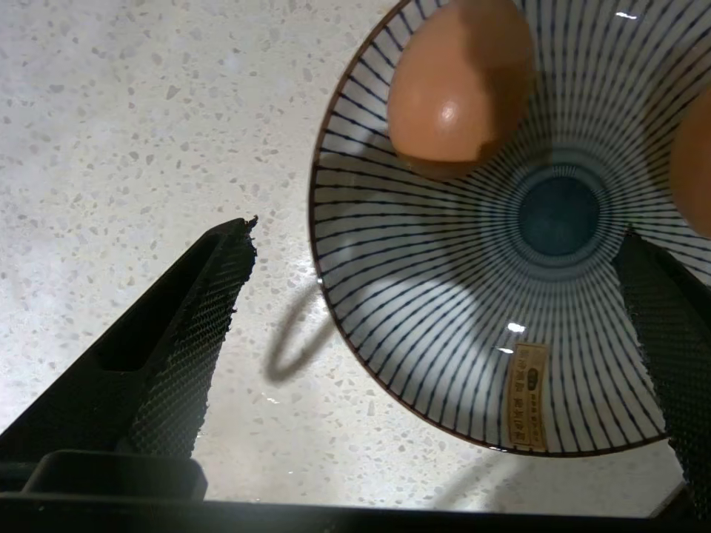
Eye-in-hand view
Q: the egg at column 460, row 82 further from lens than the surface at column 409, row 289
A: No.
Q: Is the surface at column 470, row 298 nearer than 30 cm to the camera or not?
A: Yes.
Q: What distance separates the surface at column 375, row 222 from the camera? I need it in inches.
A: ~7.4 in.
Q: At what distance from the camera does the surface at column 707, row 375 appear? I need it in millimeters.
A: ~78 mm.
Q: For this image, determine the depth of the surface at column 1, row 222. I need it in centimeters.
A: ~21.8 cm.
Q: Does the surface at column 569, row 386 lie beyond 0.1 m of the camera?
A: Yes.
